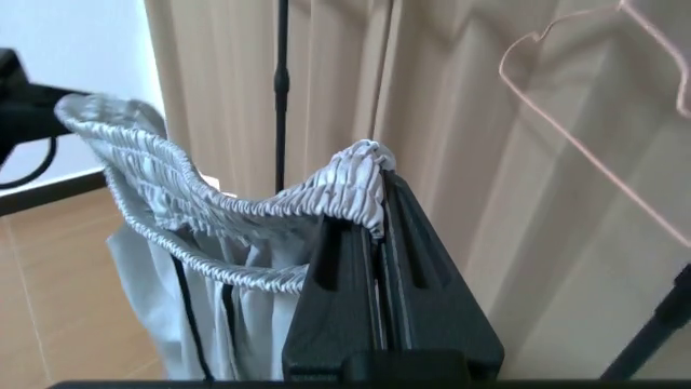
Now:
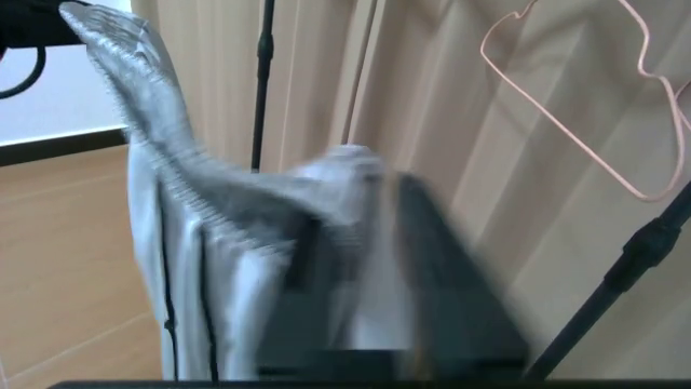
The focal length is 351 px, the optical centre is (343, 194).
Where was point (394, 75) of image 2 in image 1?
[412, 97]
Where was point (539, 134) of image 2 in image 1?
[568, 154]
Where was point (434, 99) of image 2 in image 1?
[455, 122]
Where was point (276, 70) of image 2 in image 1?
[294, 98]
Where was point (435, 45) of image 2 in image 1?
[452, 68]
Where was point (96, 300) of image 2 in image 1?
[137, 331]
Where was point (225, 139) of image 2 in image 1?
[248, 165]
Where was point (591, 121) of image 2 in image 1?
[625, 137]
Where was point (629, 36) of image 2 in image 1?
[662, 47]
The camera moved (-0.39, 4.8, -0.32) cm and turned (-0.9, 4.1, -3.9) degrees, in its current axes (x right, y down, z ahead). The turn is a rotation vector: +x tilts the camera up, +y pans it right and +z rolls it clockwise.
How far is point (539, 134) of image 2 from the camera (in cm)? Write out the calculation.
In image 1: (568, 154)
Lens distortion: small
Without the rotation = (568, 154) rotated by (0.9, -4.1, 3.9) degrees = (537, 164)
Shift in y = 164 - 134 = 30 px
Pixels from centre = 164 - 194 = -30 px
Depth = (focal length * move down - pixels from centre * move ahead) / shift = (351 * 4.8 - (-30) * (-0.32)) / 30 = (1684.8 - 9.6) / 30 = 1675.2 / 30 = 55.8 cm
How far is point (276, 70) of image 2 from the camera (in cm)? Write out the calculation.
In image 1: (294, 98)
Lens distortion: small
Without the rotation = (294, 98) rotated by (0.9, -4.1, 3.9) degrees = (275, 87)
Shift in y = 87 - 70 = 17 px
Pixels from centre = 87 - 194 = -107 px
Depth = (focal length * move down - pixels from centre * move ahead) / shift = (351 * 4.8 - (-107) * (-0.32)) / 17 = (1684.8 - 34.24) / 17 = 1650.56 / 17 = 97.1 cm
